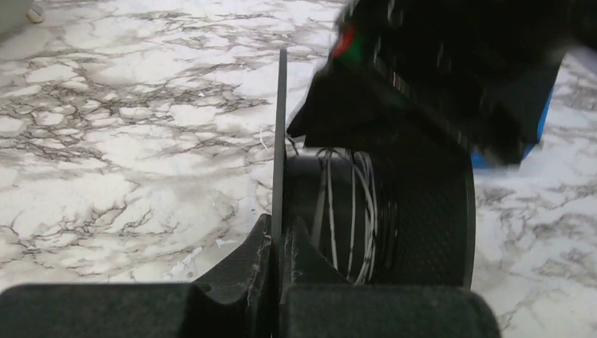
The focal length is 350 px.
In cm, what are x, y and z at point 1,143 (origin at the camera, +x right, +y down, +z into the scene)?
(-32.0, -2.7, 36.8)

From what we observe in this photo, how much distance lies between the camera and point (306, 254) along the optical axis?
98mm

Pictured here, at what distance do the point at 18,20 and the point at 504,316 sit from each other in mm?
702

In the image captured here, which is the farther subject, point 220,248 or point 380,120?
point 220,248

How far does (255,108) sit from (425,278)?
1.131 ft

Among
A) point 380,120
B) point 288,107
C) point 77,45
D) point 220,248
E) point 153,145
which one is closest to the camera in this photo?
point 380,120

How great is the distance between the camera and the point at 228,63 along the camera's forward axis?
508mm

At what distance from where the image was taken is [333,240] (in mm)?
179

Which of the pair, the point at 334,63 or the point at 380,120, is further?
the point at 380,120

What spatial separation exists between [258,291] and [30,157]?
1.300 feet

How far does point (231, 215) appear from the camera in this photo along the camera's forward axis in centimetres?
33.2

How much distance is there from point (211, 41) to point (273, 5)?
0.583 feet

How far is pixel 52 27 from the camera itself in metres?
0.537

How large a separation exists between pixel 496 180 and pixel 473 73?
0.344 m

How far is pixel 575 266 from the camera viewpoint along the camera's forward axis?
326mm

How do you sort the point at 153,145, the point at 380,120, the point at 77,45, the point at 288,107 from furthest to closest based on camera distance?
the point at 77,45 > the point at 288,107 > the point at 153,145 > the point at 380,120

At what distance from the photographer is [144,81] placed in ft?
1.519

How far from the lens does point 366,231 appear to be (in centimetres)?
18.2

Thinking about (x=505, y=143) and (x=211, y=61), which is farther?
(x=211, y=61)

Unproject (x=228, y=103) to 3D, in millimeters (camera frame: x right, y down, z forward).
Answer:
(-90, -84, 447)

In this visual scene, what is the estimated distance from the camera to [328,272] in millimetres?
85

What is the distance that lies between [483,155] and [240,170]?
28.7 cm

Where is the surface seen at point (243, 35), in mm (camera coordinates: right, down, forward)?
(-89, -217, 568)
